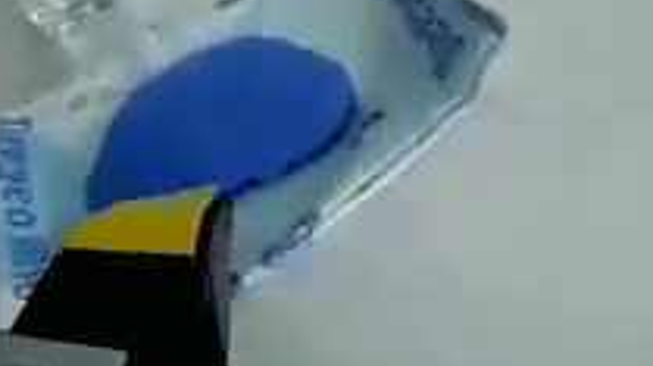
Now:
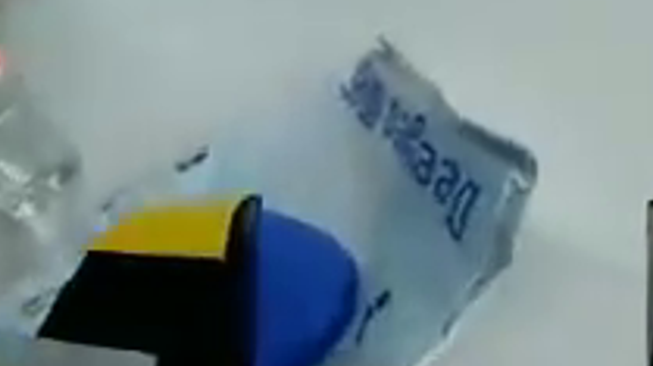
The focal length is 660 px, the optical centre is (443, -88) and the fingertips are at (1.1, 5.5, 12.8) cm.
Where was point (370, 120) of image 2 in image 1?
out of view
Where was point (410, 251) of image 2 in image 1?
[402, 86]
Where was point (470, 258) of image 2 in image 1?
[449, 91]
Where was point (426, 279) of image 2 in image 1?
[412, 105]
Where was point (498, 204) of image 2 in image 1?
[476, 55]
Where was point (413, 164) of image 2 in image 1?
[414, 21]
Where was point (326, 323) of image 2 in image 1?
[328, 130]
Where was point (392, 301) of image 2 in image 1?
[383, 118]
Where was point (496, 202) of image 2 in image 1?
[475, 54]
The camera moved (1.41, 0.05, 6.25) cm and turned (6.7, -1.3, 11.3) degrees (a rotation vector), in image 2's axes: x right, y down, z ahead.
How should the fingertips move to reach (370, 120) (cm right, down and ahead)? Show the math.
In image 1: out of view, so can't triangulate
Depth: about 20.2 cm
Right of the camera: about -2.3 cm
Down from the camera: about 6.6 cm
From the fingertips = (right, down, depth) - fingertips = (-2.3, 6.6, 20.2) - (1.1, 5.5, 12.8) = (-3.4, 1.1, 7.4) cm
Between the fingers? no
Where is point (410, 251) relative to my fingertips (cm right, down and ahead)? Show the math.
In image 1: (402, 86)
Lens distortion: too large to triangulate
Depth: about 14.9 cm
Right of the camera: about -0.8 cm
Down from the camera: about 8.5 cm
From the fingertips = (right, down, depth) - fingertips = (-0.8, 8.5, 14.9) - (1.1, 5.5, 12.8) = (-1.9, 3.0, 2.1) cm
Between the fingers? no
